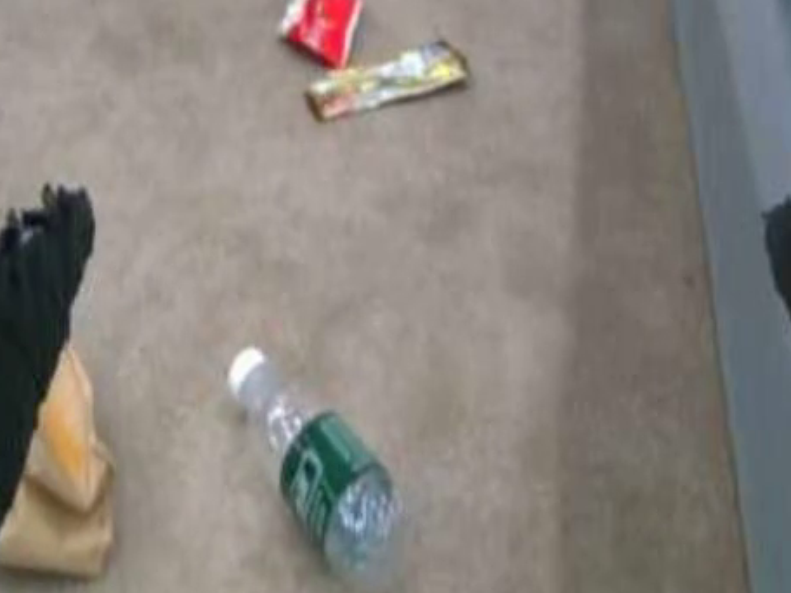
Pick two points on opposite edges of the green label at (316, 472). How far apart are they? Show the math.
Physical size ≈ 5.0 cm
Edge pixels: (286, 452), (345, 492)
Size in pixels = √((345 − 286)² + (492 − 452)²) = 71 px
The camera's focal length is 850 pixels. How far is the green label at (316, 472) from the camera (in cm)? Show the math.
Depth = focal length × physical size ÷ size in pixels = 850 × 5.0 ÷ 71 = 59.9 cm
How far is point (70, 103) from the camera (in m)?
0.989
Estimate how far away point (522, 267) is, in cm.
85.1
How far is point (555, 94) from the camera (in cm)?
108.4
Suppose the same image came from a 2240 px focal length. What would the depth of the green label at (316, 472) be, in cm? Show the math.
Depth = focal length × physical size ÷ size in pixels = 2240 × 5.0 ÷ 71 = 157.7 cm
